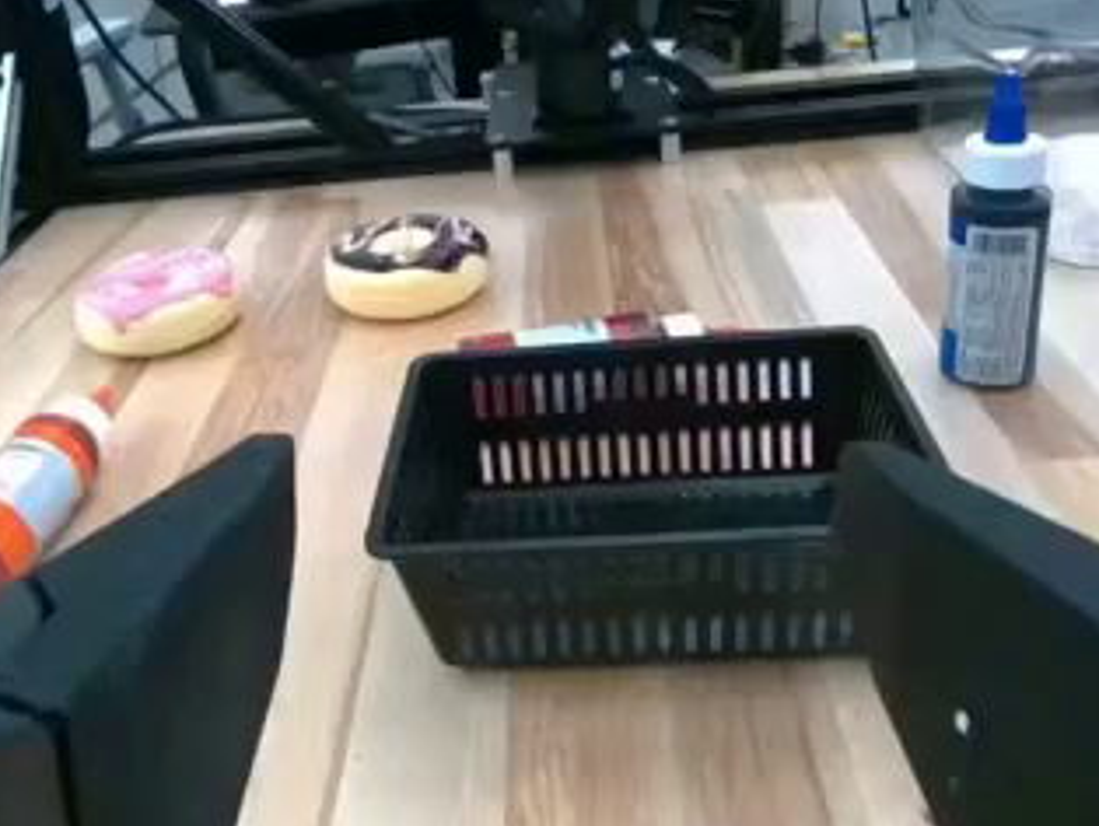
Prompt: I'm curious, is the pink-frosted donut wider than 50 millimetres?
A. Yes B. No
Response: A.

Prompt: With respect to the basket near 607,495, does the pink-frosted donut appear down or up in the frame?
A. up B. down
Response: A.

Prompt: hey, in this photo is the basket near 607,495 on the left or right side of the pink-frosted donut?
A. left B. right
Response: B.

